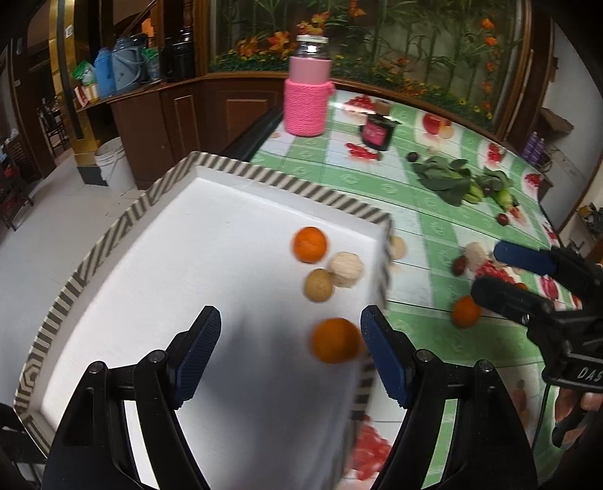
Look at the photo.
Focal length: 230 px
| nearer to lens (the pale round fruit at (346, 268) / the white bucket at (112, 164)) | The pale round fruit |
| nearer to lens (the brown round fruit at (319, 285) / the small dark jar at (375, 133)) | The brown round fruit |
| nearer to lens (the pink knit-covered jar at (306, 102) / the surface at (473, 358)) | The surface at (473, 358) |
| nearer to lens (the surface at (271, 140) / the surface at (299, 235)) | The surface at (299, 235) |
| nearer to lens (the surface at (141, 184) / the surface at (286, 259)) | The surface at (286, 259) |
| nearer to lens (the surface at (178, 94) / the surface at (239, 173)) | The surface at (239, 173) |
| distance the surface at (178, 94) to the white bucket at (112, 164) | 75 cm |
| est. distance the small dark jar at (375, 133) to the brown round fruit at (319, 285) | 32 cm |
